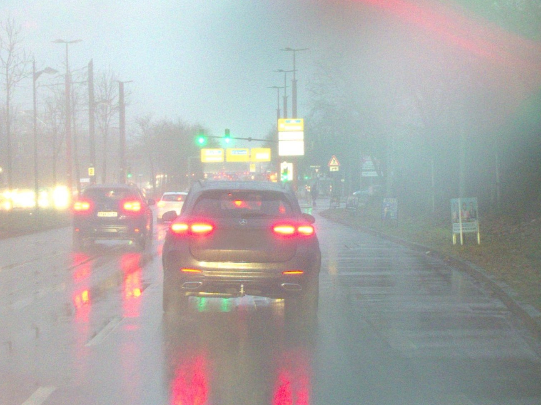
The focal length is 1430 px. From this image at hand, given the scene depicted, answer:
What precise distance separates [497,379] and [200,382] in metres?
3.49

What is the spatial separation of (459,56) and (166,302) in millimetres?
4509

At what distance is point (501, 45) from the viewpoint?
16.8 meters

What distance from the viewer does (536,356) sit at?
54.9ft

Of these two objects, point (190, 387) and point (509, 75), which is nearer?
point (190, 387)

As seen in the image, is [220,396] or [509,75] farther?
[509,75]

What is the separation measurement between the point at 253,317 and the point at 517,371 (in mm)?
3269

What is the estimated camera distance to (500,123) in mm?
16881

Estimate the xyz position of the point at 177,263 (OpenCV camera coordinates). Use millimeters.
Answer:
(-1043, 681, 15953)

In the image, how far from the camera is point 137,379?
1586 centimetres

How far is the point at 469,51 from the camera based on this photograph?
55.5 feet

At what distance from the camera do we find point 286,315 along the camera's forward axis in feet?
52.1

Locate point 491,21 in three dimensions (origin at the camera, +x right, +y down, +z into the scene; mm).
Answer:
(2597, -2119, 16829)

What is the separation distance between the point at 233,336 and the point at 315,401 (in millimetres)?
1168

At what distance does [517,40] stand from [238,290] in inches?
173

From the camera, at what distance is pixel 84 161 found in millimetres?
77070

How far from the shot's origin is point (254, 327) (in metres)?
16.0

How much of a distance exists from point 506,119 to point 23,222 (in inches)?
1426

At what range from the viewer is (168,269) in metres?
16.0

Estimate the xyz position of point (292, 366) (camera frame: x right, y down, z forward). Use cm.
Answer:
(25, 182, 1594)
